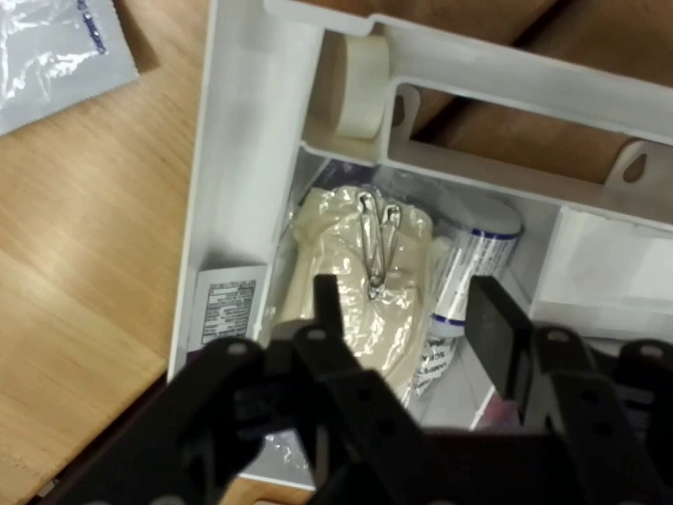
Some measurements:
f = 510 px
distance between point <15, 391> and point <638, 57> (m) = 0.325
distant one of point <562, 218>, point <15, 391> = point <15, 391>
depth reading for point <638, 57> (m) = 0.188
